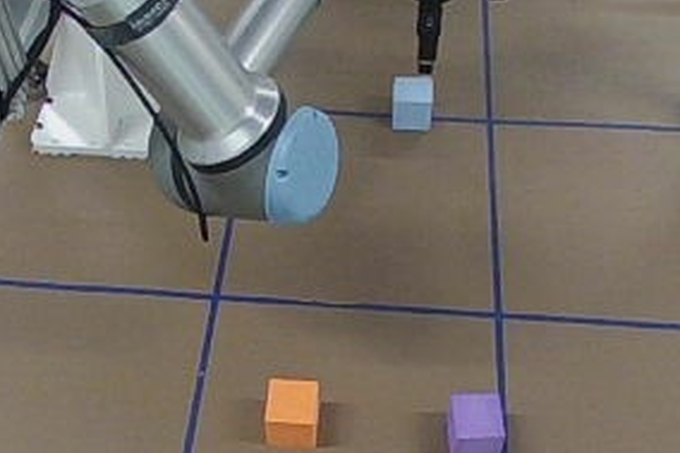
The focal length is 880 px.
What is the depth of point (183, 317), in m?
1.23
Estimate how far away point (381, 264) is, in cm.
128.2
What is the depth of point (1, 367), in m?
1.18
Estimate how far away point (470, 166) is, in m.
1.40
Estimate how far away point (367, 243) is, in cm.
130.5
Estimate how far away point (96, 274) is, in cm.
126.9
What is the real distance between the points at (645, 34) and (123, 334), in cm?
107.3
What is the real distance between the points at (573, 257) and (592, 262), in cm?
2.8
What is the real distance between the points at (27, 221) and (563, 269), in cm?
79.9
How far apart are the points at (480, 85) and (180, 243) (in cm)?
59.2
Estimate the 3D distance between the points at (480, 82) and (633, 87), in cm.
26.1
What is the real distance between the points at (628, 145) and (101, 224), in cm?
84.2
